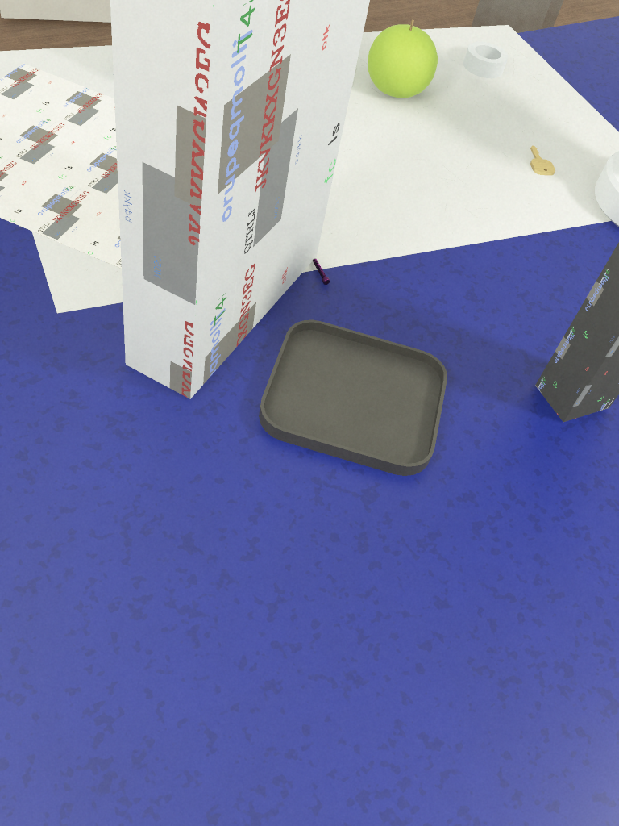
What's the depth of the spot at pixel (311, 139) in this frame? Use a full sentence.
The spot at pixel (311, 139) has a depth from the camera of 540 mm.
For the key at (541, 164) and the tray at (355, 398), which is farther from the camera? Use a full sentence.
Measured from the camera, the farther of the key at (541, 164) and the tray at (355, 398) is the key.
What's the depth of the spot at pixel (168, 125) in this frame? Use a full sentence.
The spot at pixel (168, 125) appears at a camera distance of 408 mm.
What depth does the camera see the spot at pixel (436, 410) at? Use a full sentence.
The spot at pixel (436, 410) sits 593 mm from the camera.
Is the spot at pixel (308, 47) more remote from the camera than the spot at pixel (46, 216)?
Nope.
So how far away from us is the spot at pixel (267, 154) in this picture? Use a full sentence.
The distance from the camera to the spot at pixel (267, 154) is 485 mm.
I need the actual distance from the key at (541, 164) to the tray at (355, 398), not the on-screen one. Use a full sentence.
Taking depth into account, the key at (541, 164) and the tray at (355, 398) are 405 mm apart.
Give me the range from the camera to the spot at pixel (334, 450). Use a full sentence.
The camera is separated from the spot at pixel (334, 450) by 551 mm.
